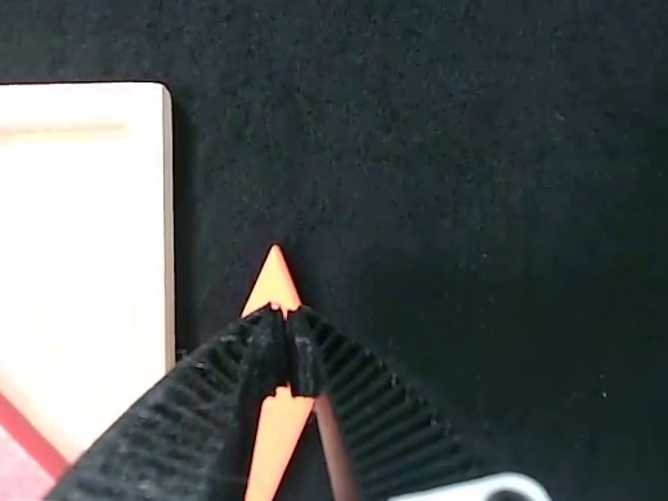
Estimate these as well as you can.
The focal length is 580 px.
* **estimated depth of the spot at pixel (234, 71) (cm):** 16.0
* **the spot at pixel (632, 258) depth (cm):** 15.6
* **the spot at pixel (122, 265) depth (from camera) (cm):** 15.4
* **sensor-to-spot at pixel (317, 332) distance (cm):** 12.2
